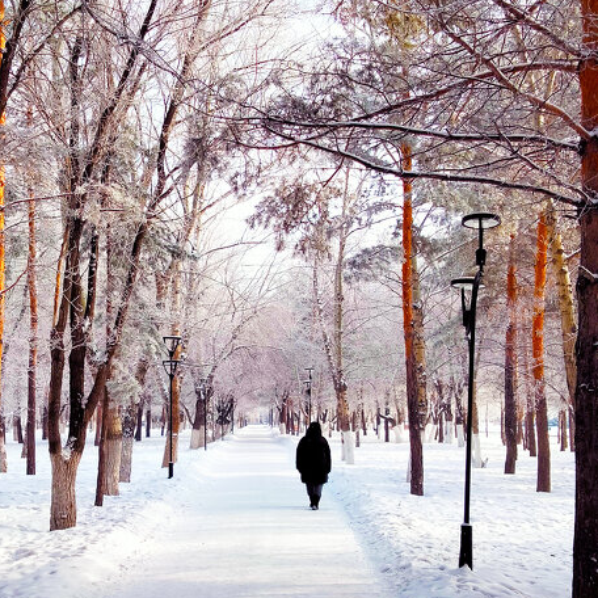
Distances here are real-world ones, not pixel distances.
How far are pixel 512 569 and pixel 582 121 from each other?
4699mm

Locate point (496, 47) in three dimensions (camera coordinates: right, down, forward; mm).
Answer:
(1791, -2287, 6291)

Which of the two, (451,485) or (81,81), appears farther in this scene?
(451,485)

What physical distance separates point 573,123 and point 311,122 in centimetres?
208

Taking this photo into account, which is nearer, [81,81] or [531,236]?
[81,81]

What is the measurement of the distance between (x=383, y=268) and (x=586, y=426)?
9087 mm

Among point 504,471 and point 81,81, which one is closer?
point 81,81

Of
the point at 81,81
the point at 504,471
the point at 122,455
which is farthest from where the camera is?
the point at 504,471

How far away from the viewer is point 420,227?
13.2m

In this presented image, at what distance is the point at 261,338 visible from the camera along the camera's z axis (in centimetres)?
4045

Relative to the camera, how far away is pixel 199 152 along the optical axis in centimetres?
591

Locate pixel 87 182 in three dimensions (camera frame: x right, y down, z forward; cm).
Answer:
(-277, -149, 829)

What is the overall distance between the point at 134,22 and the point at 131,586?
652cm

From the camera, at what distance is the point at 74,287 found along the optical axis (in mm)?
9763

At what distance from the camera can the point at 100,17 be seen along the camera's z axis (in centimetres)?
484

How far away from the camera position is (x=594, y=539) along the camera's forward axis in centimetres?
553

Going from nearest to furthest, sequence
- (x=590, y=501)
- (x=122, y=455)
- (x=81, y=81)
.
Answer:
(x=590, y=501)
(x=81, y=81)
(x=122, y=455)

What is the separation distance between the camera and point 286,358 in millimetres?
45829

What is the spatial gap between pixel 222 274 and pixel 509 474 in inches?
425

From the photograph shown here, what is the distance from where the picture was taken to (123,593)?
6.00 meters

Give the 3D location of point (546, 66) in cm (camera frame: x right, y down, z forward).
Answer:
(209, -197, 586)

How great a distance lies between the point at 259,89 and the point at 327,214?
1.49 metres

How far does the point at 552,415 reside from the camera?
80967mm
